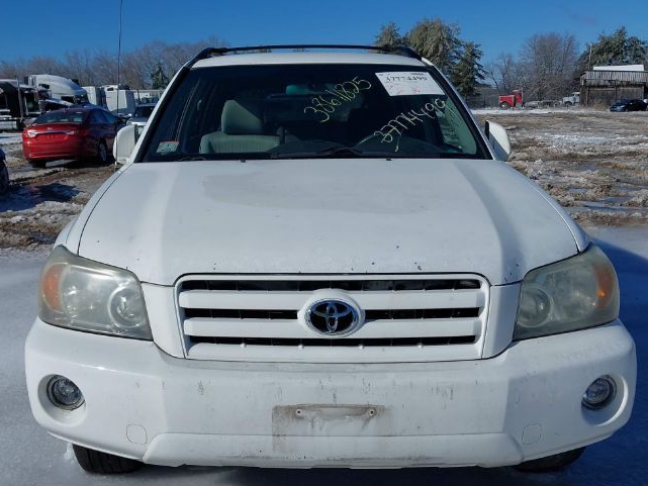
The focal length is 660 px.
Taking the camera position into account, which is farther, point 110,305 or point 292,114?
point 292,114

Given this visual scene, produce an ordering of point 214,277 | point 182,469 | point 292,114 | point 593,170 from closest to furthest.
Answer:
point 214,277 < point 182,469 < point 292,114 < point 593,170

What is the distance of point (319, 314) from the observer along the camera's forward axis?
2007 mm

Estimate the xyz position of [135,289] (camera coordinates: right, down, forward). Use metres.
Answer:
(-0.60, 0.15, 2.08)

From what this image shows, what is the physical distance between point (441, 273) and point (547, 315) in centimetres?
41

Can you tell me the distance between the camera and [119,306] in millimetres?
2101

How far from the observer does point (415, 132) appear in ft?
11.5

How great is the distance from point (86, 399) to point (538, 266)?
4.88 feet

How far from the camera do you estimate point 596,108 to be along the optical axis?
64259 millimetres

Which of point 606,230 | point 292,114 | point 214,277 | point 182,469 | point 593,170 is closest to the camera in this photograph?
point 214,277

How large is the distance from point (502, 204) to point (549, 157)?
565 inches

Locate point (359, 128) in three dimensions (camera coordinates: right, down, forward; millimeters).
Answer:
(184, -599, 3491)

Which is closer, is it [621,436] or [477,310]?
[477,310]

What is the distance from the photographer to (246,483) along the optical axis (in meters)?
2.56

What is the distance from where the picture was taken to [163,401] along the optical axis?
1.95 m

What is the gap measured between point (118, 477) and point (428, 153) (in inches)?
78.2

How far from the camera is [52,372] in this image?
81.1 inches

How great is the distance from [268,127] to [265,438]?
6.51 feet

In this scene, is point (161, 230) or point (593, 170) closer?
point (161, 230)

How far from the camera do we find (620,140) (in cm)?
2067

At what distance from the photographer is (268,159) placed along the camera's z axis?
3.08m

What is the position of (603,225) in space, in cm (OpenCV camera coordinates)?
(303, -19, 742)

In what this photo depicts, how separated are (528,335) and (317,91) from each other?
6.69 feet
